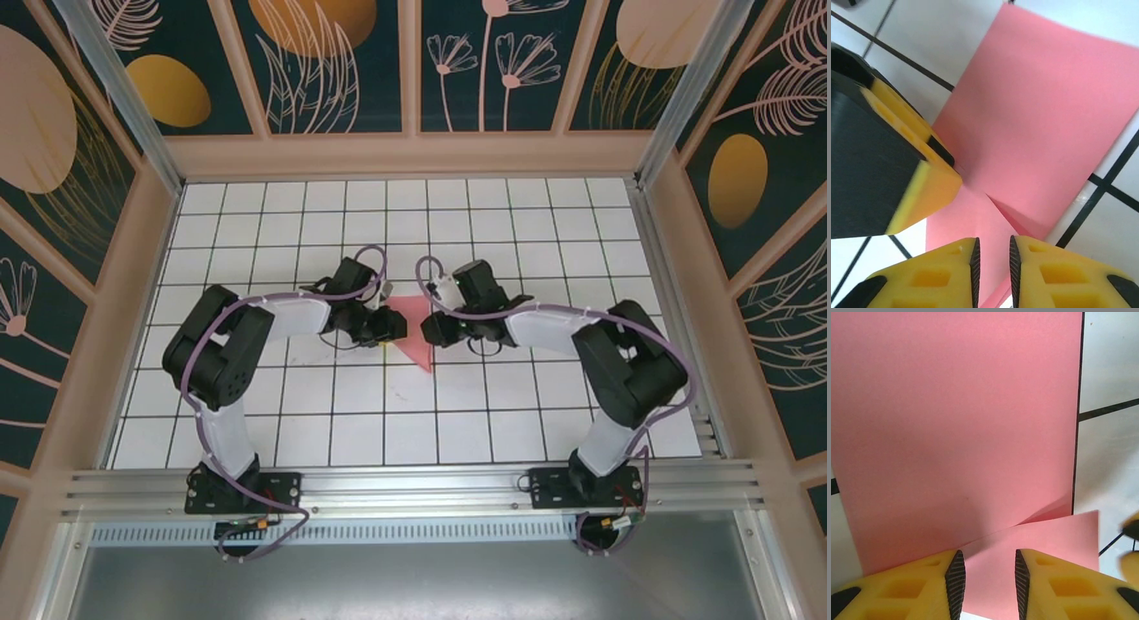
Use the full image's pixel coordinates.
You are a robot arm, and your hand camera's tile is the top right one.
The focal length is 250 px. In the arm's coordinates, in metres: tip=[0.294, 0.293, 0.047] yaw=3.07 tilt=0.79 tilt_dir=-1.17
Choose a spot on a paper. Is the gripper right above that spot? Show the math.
Paper: pixel (1054, 109)
Spot straight below the gripper: (1026, 240)
Gap right in the picture ≈ 0.020 m
Gap up in the picture ≈ 0.064 m
Picture right, in the arm's axes = (cos(yaw), sin(yaw)) = (cos(3.07), sin(3.07)) = (-0.997, 0.072)
Picture up, in the arm's axes = (-sin(yaw), cos(yaw)) = (-0.072, -0.997)
Move = gap right × picture right + gap up × picture up = 0.020 × (-0.997, 0.072) + 0.064 × (-0.072, -0.997) = (-0.025, -0.062) m
Target = tip + move = (0.294, 0.293) + (-0.025, -0.062) = (0.269, 0.231) m
Distance to move = √((-0.025)² + (-0.062)²) = 0.067 m
Lined up (within 0.02 m)? 0.067 ≥ 0.02, so no
